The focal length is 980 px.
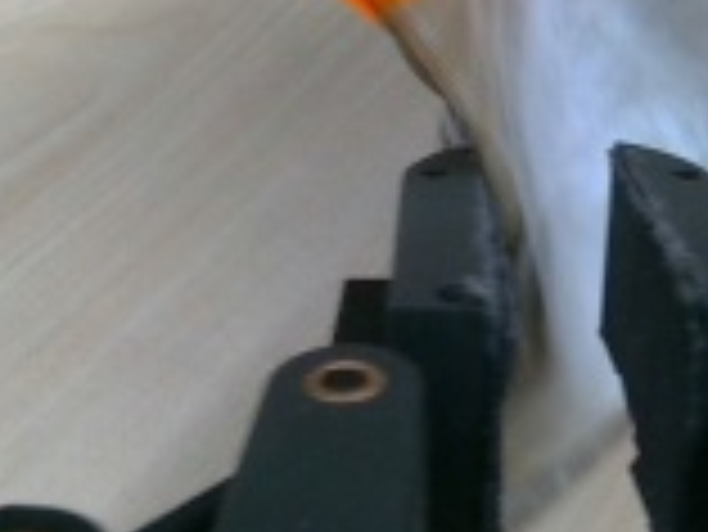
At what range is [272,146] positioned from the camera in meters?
0.200

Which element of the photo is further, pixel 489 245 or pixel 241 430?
pixel 241 430

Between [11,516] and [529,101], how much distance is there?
6.1cm

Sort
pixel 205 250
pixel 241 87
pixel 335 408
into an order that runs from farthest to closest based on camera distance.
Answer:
1. pixel 241 87
2. pixel 205 250
3. pixel 335 408

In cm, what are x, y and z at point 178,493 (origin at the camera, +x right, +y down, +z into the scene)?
(-2.7, 3.5, 16.0)

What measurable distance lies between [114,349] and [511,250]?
0.093 metres

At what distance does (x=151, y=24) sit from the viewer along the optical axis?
219mm

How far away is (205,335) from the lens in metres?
0.175

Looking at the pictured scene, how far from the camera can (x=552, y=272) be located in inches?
4.27

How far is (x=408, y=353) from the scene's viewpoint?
0.077m

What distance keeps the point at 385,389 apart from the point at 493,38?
5.5 cm

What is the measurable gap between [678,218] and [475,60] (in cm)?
3.3

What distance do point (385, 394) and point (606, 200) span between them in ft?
0.154

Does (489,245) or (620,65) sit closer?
(489,245)

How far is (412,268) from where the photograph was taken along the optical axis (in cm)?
8.2

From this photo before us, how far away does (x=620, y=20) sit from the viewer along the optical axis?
11.9 centimetres

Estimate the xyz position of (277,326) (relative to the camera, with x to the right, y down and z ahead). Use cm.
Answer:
(-1.3, 1.0, 17.7)

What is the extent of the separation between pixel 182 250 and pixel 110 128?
34 millimetres

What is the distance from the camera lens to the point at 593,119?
11.7 centimetres

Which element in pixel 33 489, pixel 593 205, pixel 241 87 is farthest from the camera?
pixel 241 87

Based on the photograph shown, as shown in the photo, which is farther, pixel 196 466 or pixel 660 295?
pixel 196 466

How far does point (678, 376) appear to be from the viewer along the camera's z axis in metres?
0.078

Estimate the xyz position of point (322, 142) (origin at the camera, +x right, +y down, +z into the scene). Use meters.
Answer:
(-0.006, -0.026, 0.201)
